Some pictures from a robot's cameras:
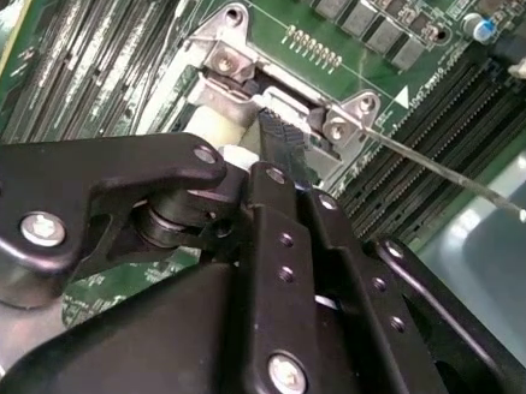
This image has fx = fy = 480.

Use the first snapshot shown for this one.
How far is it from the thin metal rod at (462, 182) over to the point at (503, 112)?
2.5 inches
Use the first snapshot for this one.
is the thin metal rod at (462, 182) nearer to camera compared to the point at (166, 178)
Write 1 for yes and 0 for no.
0
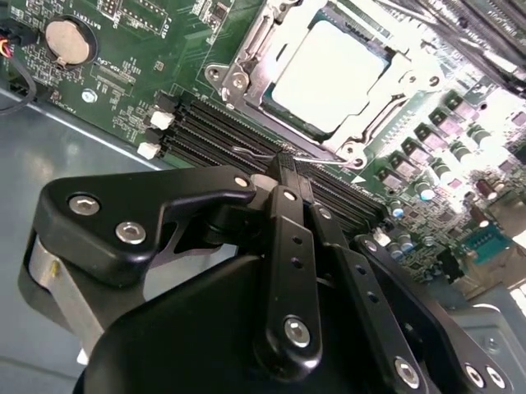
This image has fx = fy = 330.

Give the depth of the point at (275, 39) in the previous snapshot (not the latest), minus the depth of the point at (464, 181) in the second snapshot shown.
-1.5 inches
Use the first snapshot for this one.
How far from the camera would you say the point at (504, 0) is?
6.0 inches
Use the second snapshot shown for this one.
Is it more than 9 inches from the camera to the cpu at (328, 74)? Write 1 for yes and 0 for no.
0
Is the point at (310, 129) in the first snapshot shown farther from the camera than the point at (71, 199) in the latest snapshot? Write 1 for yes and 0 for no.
1
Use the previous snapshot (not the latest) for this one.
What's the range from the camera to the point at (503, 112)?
6.8 inches
